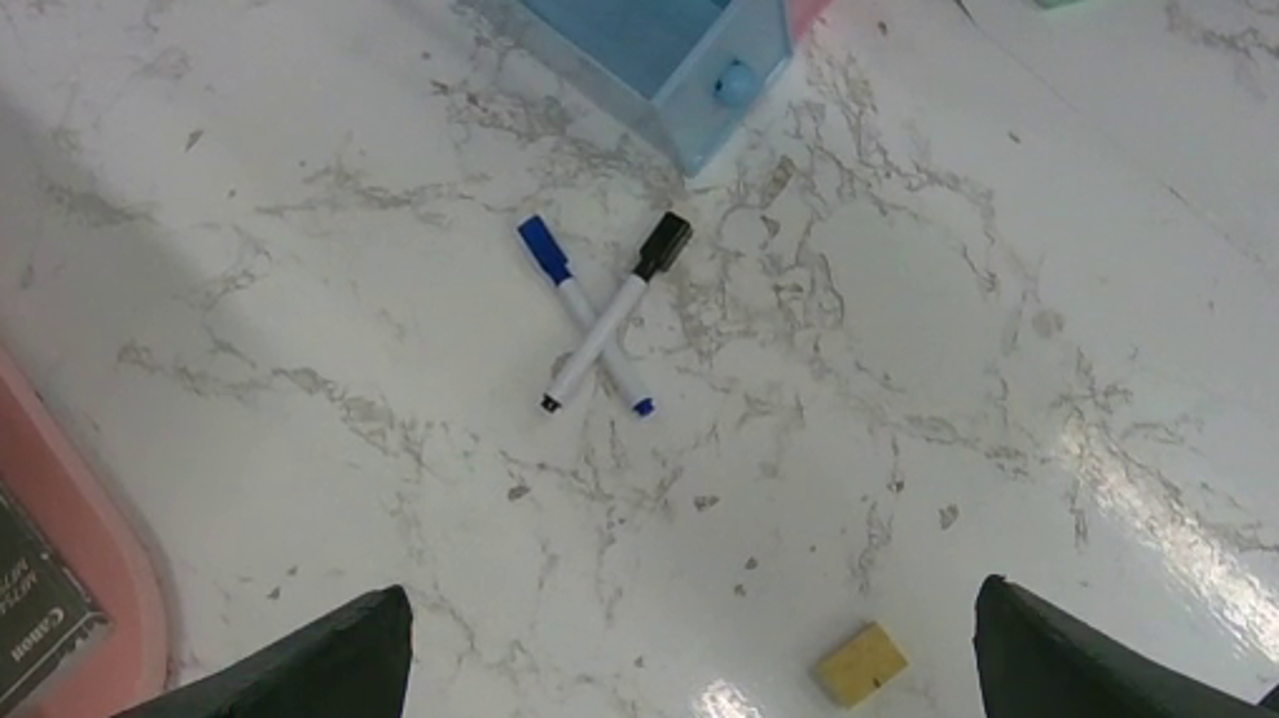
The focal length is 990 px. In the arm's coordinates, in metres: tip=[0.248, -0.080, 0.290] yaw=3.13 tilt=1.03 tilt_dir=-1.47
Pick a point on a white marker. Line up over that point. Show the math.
White marker: pixel (670, 238)
Going straight down, the gripper lands at: (813, 617)
Gap right in the picture ~ -0.059 m
Gap up in the picture ~ 0.166 m
Picture right, in the arm's axes = (cos(yaw), sin(yaw)) = (cos(3.13), sin(3.13)) = (-1.000, 0.012)
Picture up, in the arm's axes = (-sin(yaw), cos(yaw)) = (-0.012, -1.000)
Move = gap right * picture right + gap up * picture up = -0.059 * (-1.000, 0.012) + 0.166 * (-0.012, -1.000) = (0.057, -0.167) m
Target = tip + move = (0.248, -0.080) + (0.057, -0.167) = (0.305, -0.247) m
Length of the move = sqrt(0.057**2 + (-0.167)**2) = 0.176 m
Lined up before the move (within 0.02 m)? 0.176 >= 0.02, so no
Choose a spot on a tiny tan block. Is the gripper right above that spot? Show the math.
Tiny tan block: pixel (872, 656)
Going straight down, the gripper lands at: (813, 617)
Gap right in the picture ~ 0.024 m
Gap up in the picture ~ -0.016 m
Picture right, in the arm's axes = (cos(yaw), sin(yaw)) = (cos(3.13), sin(3.13)) = (-1.000, 0.012)
Picture up, in the arm's axes = (-sin(yaw), cos(yaw)) = (-0.012, -1.000)
Move = gap right * picture right + gap up * picture up = 0.024 * (-1.000, 0.012) + (-0.016) * (-0.012, -1.000) = (-0.024, 0.016) m
Target = tip + move = (0.248, -0.080) + (-0.024, 0.016) = (0.224, -0.064) m
Length of the move = sqrt((-0.024)**2 + 0.016**2) = 0.029 m
Lined up (within 0.02 m)? 0.029 >= 0.02, so no
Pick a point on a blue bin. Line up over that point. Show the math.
Blue bin: pixel (653, 6)
Going straight down, the gripper lands at: (813, 617)
Gap right in the picture ~ -0.069 m
Gap up in the picture ~ 0.285 m
Picture right, in the arm's axes = (cos(yaw), sin(yaw)) = (cos(3.13), sin(3.13)) = (-1.000, 0.012)
Picture up, in the arm's axes = (-sin(yaw), cos(yaw)) = (-0.012, -1.000)
Move = gap right * picture right + gap up * picture up = -0.069 * (-1.000, 0.012) + 0.285 * (-0.012, -1.000) = (0.066, -0.286) m
Target = tip + move = (0.248, -0.080) + (0.066, -0.286) = (0.314, -0.366) m
Length of the move = sqrt(0.066**2 + (-0.286)**2) = 0.294 m
Lined up before the move (within 0.02 m)? 0.294 >= 0.02, so no
